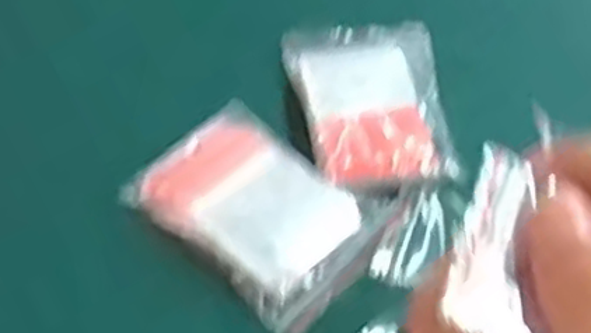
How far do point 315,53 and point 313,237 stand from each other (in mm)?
119

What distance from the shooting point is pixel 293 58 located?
46.8 centimetres

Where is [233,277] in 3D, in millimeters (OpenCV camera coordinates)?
(-27, 48, 385)

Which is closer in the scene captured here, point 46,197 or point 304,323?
point 304,323

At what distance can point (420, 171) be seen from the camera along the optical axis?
1.321ft

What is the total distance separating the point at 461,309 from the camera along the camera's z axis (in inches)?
9.04

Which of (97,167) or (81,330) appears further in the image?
(97,167)

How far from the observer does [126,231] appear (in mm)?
418

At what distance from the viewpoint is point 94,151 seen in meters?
0.466

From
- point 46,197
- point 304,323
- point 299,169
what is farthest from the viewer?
point 46,197

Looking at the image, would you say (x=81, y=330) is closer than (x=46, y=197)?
Yes

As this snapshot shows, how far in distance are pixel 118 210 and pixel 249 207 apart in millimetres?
71

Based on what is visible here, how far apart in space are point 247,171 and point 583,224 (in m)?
0.222

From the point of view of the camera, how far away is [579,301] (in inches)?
7.72

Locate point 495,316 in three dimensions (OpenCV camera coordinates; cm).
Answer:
(5.1, 3.9, 22.4)

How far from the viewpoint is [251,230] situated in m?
0.393

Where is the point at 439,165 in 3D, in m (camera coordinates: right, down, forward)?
(0.066, 0.000, 0.404)

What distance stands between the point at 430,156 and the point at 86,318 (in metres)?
0.170

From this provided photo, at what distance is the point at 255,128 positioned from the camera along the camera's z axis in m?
0.426

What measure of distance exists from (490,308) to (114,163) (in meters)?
0.276

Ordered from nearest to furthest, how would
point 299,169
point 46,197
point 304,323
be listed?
point 304,323, point 299,169, point 46,197

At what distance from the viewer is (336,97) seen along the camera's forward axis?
433 mm

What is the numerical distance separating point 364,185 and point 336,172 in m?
0.015
